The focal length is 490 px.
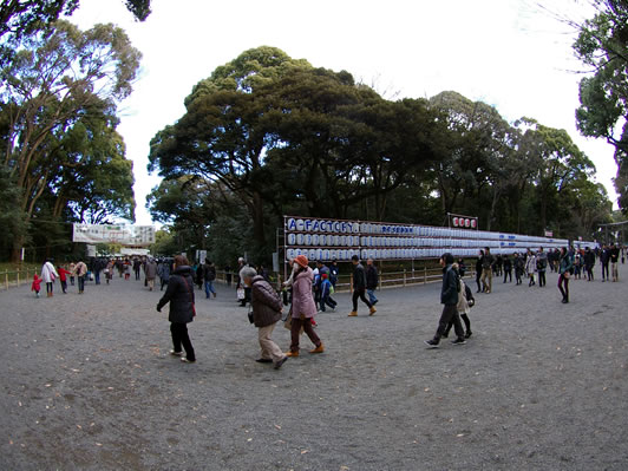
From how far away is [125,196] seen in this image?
51.2 meters

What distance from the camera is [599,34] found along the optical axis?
13418 millimetres

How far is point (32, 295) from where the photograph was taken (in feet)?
62.7

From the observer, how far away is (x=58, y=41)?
105 feet

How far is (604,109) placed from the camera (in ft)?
104

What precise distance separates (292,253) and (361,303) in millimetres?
3786

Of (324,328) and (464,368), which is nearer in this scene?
(464,368)

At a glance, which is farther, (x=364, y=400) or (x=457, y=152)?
(x=457, y=152)

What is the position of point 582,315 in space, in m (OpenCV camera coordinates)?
(6.11, 1.82, 11.08)

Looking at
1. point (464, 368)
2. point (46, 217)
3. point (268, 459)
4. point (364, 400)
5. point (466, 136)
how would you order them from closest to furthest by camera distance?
point (268, 459)
point (364, 400)
point (464, 368)
point (466, 136)
point (46, 217)

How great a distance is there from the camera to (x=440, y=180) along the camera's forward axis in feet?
136

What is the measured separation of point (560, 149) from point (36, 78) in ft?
162

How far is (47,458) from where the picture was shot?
3.89 meters

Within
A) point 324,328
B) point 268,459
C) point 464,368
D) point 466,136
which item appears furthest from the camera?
point 466,136

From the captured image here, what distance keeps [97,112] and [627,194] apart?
41.1 m

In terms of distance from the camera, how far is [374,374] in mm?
6834

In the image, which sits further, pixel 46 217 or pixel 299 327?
pixel 46 217

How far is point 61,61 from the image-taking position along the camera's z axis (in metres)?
32.7

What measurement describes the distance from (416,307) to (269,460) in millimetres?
11505

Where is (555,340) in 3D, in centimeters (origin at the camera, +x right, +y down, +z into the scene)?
(417, 181, 841)

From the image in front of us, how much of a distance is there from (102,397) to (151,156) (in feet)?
95.6

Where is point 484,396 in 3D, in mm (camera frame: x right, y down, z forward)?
(1957, 1841, 5593)

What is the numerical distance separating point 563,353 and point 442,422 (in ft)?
11.6
